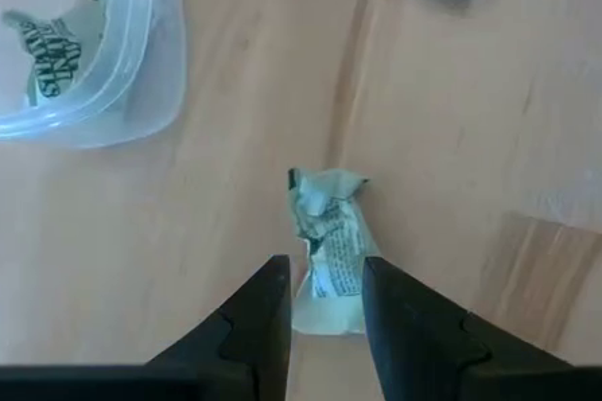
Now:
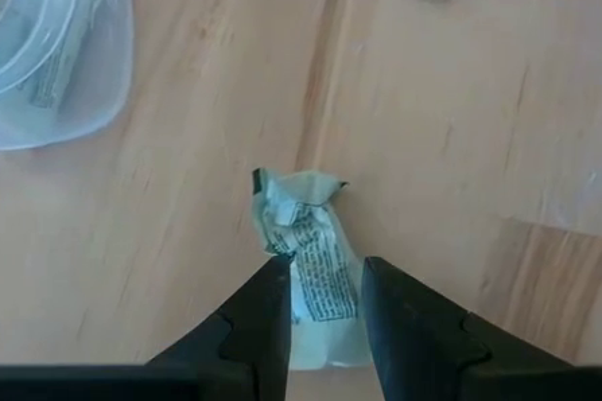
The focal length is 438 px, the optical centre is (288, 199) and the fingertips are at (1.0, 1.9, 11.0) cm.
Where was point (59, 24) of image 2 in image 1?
[138, 51]
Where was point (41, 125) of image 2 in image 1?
[111, 127]
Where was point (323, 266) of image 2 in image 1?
[347, 250]
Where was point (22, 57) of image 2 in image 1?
[110, 84]
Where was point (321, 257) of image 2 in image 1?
[345, 243]
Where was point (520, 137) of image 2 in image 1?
[525, 140]
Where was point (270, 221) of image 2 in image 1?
[302, 212]
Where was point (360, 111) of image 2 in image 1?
[382, 115]
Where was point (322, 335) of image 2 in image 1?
[344, 308]
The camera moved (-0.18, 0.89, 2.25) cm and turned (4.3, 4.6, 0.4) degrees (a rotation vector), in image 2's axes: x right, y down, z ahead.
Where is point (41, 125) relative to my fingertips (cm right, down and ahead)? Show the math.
Same point in image 1: (111, 127)
Lens distortion: small
Corrected for the turn = (111, 127) rotated by (-4.3, -4.6, -0.4) degrees = (70, 160)
Shift in y = 160 − 125 = 35 px
Pixels from centre = 160 − 199 = -39 px
Depth = (focal length × move down − pixels from centre × move ahead) ÷ shift = (438 × 0.89 − (-39) × 2.25) ÷ 35 = (389.82 − (-87.75)) ÷ 35 = 477.57 ÷ 35 = 13.6 cm
Right of the camera = (x − centre x) × depth ÷ focal length = (41 − 288) × 13.6 ÷ 438 = -7.7 cm
Down from the camera = (y − centre y) × depth ÷ focal length = (125 − 199) × 13.6 ÷ 438 = -2.3 cm
From the fingertips = (right, down, depth) − fingertips = (-7.7, -2.3, 13.6) − (1.0, 1.9, 11.0) = (-8.7, -4.2, 2.6) cm
If I closed now, would that point be between the fingertips? no
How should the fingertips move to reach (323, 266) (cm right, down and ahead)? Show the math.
Same point in image 1: (347, 250)
Lens distortion: small
Corrected for the turn = (347, 250) rotated by (-4.3, -4.6, -0.4) degrees = (312, 283)
Shift in y = 283 − 266 = 17 px
Pixels from centre = 283 − 199 = 84 px
Depth = (focal length × move down − pixels from centre × move ahead) ÷ shift = (438 × 0.89 − 84 × 2.25) ÷ 17 = (389.82 − 189) ÷ 17 = 200.82 ÷ 17 = 11.8 cm
Right of the camera = (x − centre x) × depth ÷ focal length = (323 − 288) × 11.8 ÷ 438 = 0.9 cm
Down from the camera = (y − centre y) × depth ÷ focal length = (266 − 199) × 11.8 ÷ 438 = 1.8 cm
From the fingertips = (right, down, depth) − fingertips = (0.9, 1.8, 11.8) − (1.0, 1.9, 11.0) = (-0.1, -0.1, 0.8) cm
If I closed now, would that point be between the fingertips? maybe
